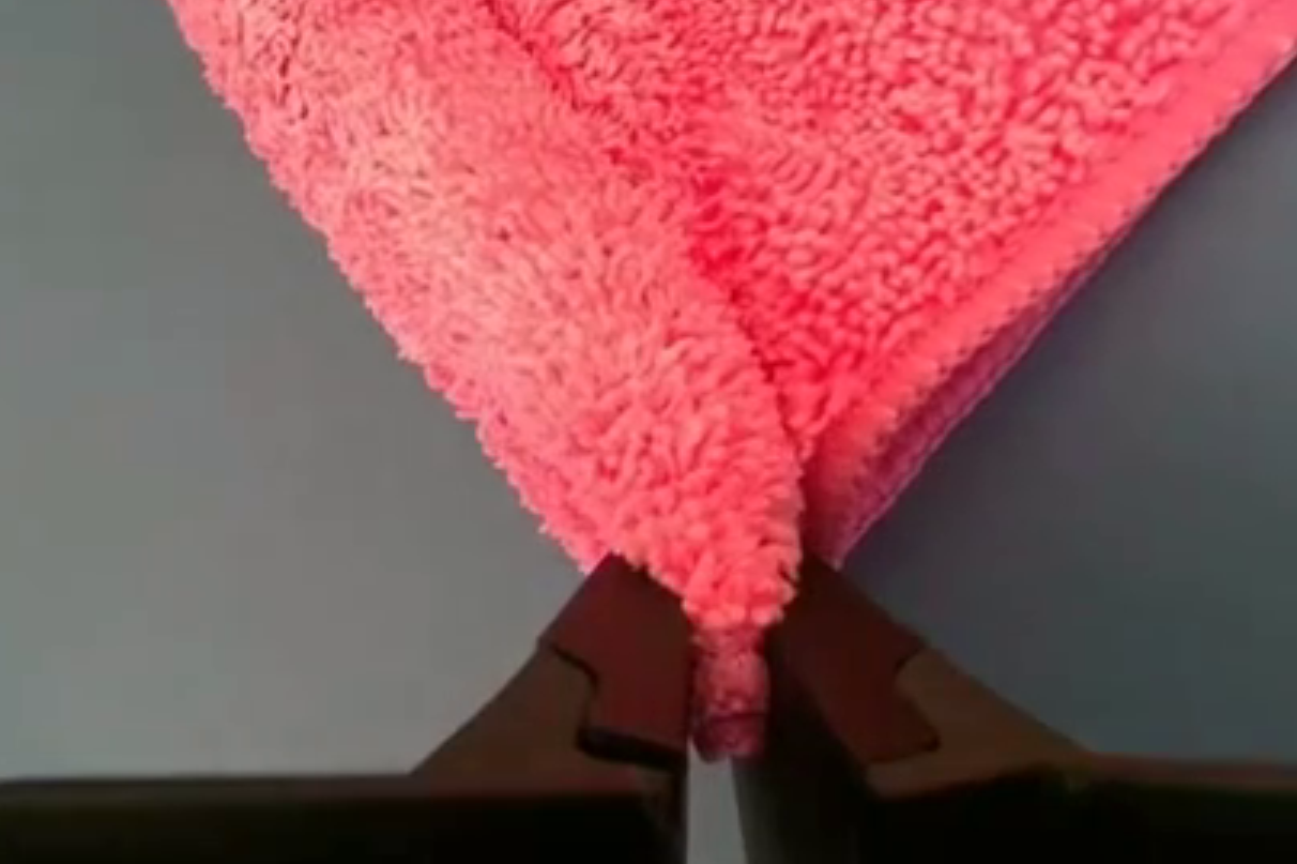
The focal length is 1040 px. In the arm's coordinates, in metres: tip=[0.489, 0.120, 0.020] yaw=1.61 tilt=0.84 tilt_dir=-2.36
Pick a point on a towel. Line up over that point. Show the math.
Towel: at (723, 85)
Going straight down, the gripper lands at: (751, 565)
Gap right in the image ≈ 0.003 m
Gap up in the image ≈ 0.055 m
Image right, in the arm's axes = (cos(yaw), sin(yaw)) = (cos(1.61), sin(1.61)) = (-0.039, 0.999)
Image up, in the arm's axes = (-sin(yaw), cos(yaw)) = (-0.999, -0.039)
Move = gap right · image right + gap up · image up = 0.003 · (-0.039, 0.999) + 0.055 · (-0.999, -0.039) = (-0.055, 0.001) m
Target = tip + move = (0.489, 0.120) + (-0.055, 0.001) = (0.434, 0.121) m
Distance to move = √((-0.055)² + 0.001²) = 0.055 m
Lined up before moving (within 0.02 m)? 0.055 ≥ 0.02, so no
